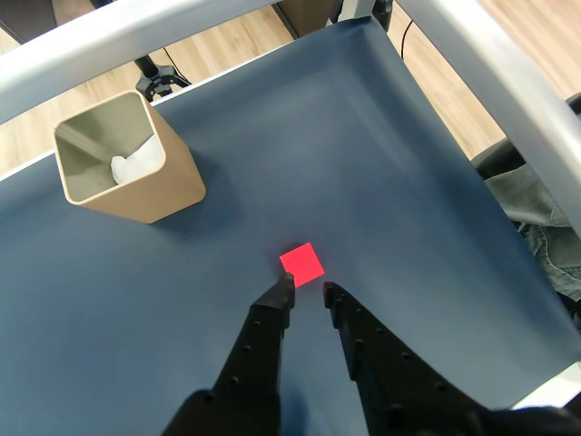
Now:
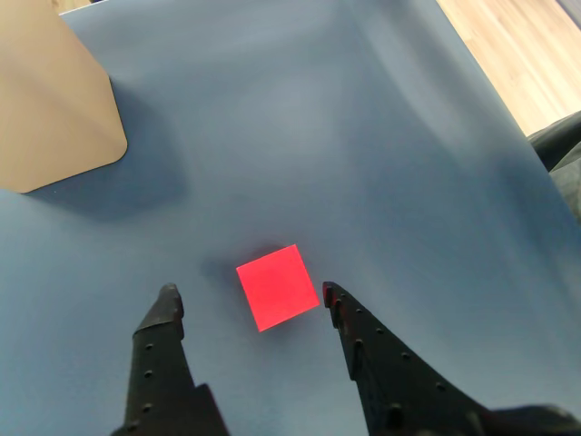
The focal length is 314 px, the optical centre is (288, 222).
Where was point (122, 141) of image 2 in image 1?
moved
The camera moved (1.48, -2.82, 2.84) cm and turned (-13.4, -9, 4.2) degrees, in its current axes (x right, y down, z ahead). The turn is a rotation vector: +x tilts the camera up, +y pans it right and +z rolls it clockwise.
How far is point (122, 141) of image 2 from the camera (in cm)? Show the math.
Same point in image 1: it moved, so can't triangulate
Depth by eye ≈ 20.1 cm
